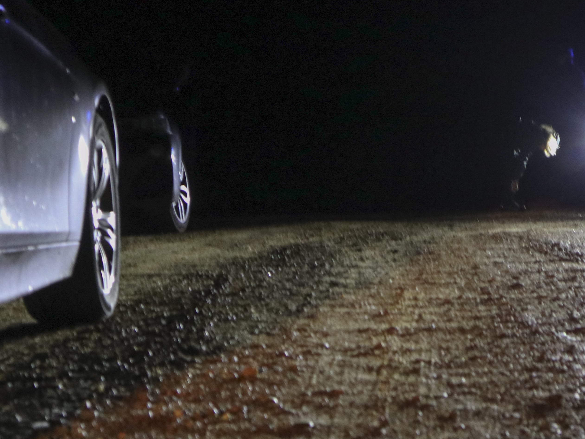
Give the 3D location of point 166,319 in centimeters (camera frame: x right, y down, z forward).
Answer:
(-63, 51, 532)

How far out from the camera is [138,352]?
14.7 ft

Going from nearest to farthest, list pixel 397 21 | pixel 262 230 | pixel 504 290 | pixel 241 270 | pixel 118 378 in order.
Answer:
pixel 118 378, pixel 504 290, pixel 241 270, pixel 262 230, pixel 397 21

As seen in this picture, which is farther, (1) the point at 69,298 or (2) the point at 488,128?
(2) the point at 488,128

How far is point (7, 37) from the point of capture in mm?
3947

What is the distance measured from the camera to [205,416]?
133 inches

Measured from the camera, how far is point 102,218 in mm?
5319

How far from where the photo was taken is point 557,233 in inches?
400

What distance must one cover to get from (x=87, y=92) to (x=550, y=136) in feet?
41.6

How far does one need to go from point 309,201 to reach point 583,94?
749 cm

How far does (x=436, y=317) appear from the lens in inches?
204

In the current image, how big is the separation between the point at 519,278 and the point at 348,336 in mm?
2284

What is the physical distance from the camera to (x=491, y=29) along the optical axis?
27.7 m

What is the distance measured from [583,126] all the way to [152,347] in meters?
10.6

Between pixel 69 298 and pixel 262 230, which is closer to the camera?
pixel 69 298

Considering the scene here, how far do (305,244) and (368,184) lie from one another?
15050 mm

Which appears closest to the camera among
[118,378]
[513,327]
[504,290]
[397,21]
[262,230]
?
[118,378]

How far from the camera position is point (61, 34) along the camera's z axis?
16.6ft

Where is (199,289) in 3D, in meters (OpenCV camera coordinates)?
(-0.57, 0.43, 6.47)

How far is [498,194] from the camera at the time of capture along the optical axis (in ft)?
63.6

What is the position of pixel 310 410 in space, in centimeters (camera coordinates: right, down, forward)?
(6, 63, 343)

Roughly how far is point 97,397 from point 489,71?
25.2 metres

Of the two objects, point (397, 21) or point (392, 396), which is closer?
point (392, 396)
